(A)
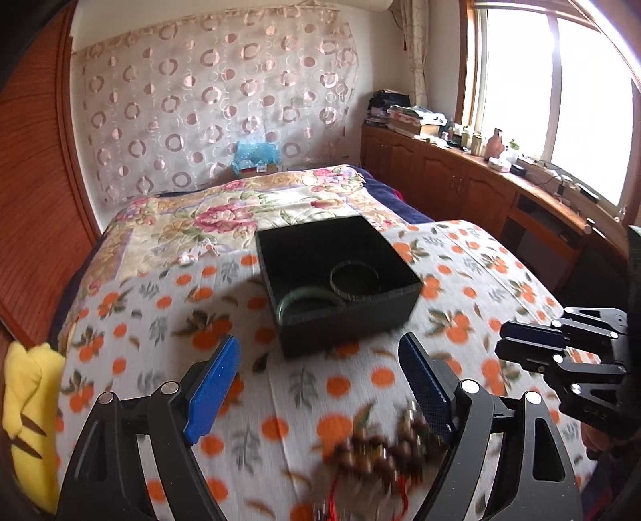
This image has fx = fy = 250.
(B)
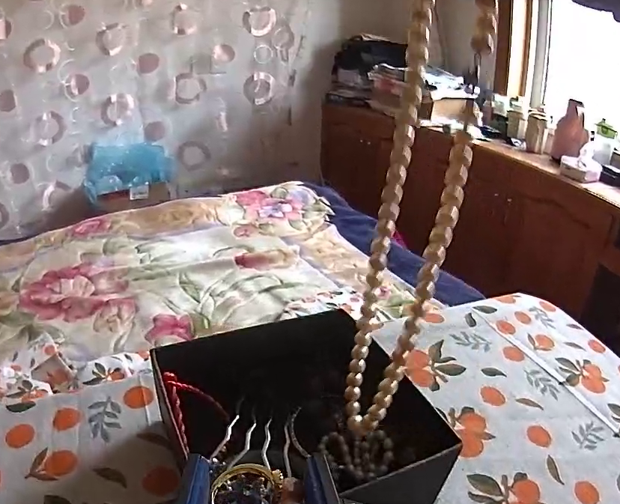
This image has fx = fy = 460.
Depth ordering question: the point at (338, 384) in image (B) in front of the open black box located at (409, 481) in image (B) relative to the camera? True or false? False.
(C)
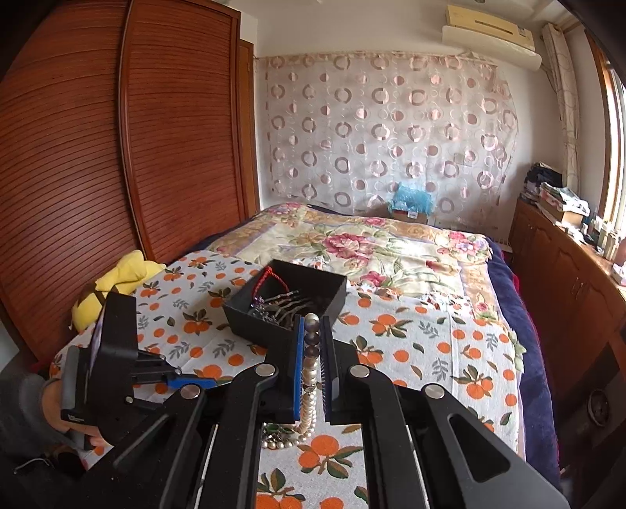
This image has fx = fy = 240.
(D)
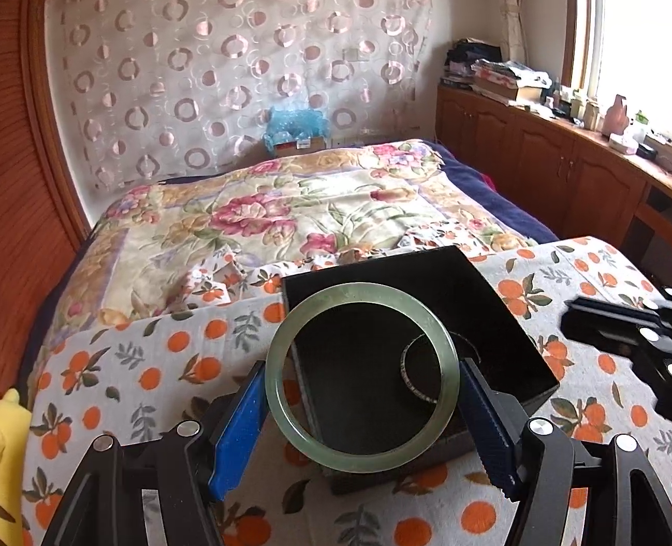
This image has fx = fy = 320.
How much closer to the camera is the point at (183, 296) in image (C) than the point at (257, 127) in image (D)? 136.0 centimeters.
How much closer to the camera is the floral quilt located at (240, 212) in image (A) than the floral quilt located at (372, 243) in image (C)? 18.4 centimeters.
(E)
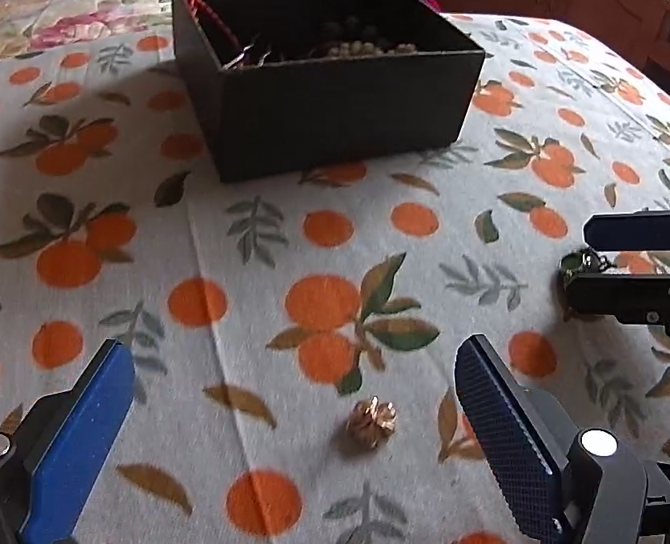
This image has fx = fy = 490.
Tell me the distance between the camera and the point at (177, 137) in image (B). 197.4 centimeters.
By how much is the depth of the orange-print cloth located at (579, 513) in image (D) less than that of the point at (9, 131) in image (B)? 145.4 centimeters.
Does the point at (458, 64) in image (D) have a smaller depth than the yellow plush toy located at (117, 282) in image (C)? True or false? False.
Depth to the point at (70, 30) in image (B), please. 155.0 centimeters.
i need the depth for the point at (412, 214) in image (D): 89.9 centimeters.
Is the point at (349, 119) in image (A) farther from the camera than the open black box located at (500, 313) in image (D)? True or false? True.
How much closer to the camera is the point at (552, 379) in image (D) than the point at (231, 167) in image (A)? 165.7 centimeters.
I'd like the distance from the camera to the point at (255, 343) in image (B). 27.2 centimeters.
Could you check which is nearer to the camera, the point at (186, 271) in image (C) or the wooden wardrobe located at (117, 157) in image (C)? The point at (186, 271) in image (C).
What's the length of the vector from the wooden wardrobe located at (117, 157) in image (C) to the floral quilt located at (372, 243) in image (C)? 123.8 centimeters.
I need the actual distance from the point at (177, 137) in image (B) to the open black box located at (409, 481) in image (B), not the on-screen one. 199.2 centimeters.
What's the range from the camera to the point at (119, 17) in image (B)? 163.9 centimeters.
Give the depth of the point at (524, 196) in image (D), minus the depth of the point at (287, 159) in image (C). -74.6 centimeters.
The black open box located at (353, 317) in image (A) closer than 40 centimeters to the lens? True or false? True.
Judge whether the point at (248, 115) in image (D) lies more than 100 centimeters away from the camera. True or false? True.
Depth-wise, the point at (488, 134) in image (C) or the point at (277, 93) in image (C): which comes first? The point at (488, 134) in image (C).
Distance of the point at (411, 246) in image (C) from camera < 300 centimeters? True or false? True.
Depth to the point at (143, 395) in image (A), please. 15.9 centimeters.
